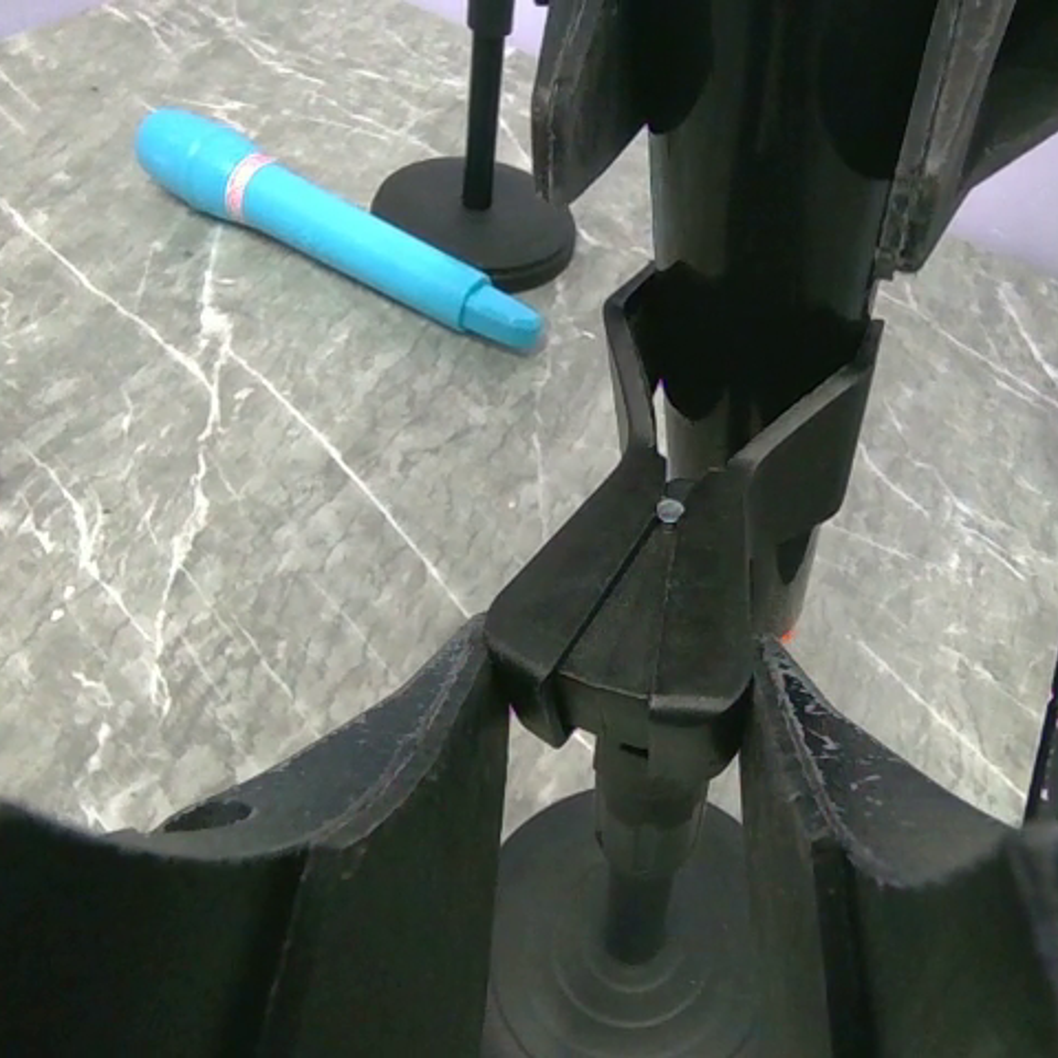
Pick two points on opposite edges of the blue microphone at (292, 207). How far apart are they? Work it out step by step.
Real span: about 23.9 cm
Opposite edges: (137, 130), (542, 332)
Span in pixels = sqrt((542 - 137)^2 + (332 - 130)^2) = 453 px
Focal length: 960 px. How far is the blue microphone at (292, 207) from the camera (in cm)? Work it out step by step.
Depth = focal length * real span / span in pixels = 960 * 23.9 / 453 = 50.6 cm
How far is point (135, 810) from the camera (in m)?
0.312
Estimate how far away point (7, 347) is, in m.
0.427
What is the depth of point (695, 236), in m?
0.142
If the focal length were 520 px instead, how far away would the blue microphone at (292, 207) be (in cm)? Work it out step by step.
Depth = focal length * real span / span in pixels = 520 * 23.9 / 453 = 27.4 cm
